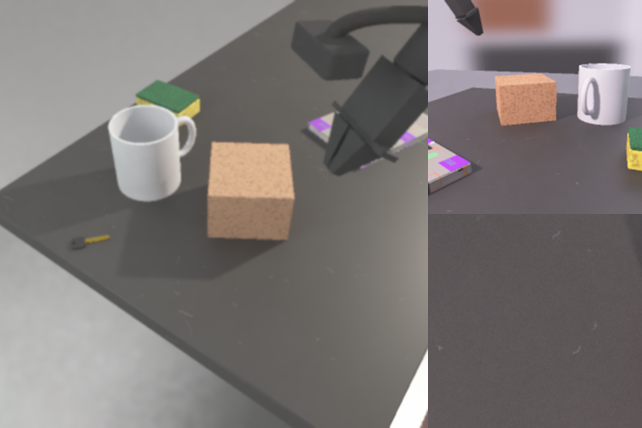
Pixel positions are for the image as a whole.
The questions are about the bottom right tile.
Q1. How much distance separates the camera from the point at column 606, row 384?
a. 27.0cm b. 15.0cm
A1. a.

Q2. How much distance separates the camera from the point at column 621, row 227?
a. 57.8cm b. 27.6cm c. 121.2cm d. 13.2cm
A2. b.

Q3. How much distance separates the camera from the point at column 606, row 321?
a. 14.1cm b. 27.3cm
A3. b.

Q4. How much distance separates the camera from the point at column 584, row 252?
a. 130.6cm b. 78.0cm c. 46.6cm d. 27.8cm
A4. d.

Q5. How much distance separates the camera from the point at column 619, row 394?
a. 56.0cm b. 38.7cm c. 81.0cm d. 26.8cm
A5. d.

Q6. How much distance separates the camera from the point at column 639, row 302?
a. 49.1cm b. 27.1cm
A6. b.

